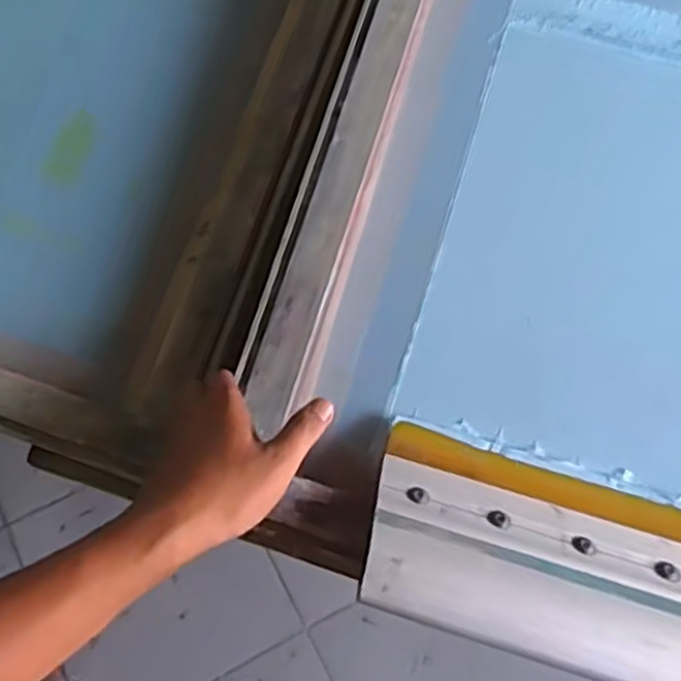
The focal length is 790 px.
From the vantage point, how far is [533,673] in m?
1.407

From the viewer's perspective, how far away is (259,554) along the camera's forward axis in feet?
4.606

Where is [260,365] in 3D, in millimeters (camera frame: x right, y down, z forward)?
(-55, 15, 515)

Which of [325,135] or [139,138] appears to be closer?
[325,135]

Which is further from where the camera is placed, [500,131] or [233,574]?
[233,574]

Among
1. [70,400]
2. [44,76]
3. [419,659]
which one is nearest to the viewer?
[70,400]

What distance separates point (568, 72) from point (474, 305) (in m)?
0.190

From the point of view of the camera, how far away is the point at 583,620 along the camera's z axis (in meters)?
0.465

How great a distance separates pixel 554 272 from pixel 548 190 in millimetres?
62

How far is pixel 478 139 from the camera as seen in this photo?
1.923 feet

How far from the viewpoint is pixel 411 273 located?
56.3 centimetres

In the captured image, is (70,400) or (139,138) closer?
(70,400)

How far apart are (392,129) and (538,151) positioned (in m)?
0.105

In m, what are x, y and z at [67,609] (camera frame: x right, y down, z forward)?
(-0.136, 0.132, 0.382)

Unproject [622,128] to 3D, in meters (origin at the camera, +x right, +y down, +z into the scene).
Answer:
(0.199, -0.154, 0.591)

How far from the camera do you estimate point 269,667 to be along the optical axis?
1.380 m

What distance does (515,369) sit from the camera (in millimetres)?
554

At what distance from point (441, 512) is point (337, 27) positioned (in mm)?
378

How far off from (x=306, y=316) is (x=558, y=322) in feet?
0.584

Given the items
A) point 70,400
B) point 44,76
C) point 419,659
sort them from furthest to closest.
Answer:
point 419,659 > point 44,76 > point 70,400

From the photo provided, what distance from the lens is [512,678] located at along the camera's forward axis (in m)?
1.407

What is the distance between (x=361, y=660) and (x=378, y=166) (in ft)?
3.462

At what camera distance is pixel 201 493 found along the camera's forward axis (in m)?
0.418
